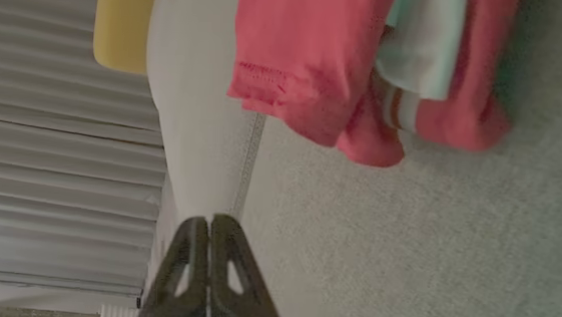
Q1. What's the camera depth reading for the point at <532, 132>? (Unit: metres) Just the number.
A1. 0.155

Q2. Is the separation between the point at <53, 203> and the camera under 7.7 m? Return a boolean.
A2. true

Q3. Please compare the point at <242, 134> and the point at <444, 282> and say which is nearer to the camera.
A3. point at <444, 282>

Q4. Does the gap between the lens and the point at <399, 14> exceed 0.33 m? Return a boolean.
A4. false

Q5. Need depth of the point at <434, 258> from the camera. (Unit: metres) Just the number.
A5. 0.179

Q6. does the point at <175, 92> sit further than 0.8 m away from the lens
Return a boolean.
A6. true

Q7. Please give distance of the point at <53, 203> from the point at <175, 92>. (Unit: metres) Just the number.
A7. 3.062

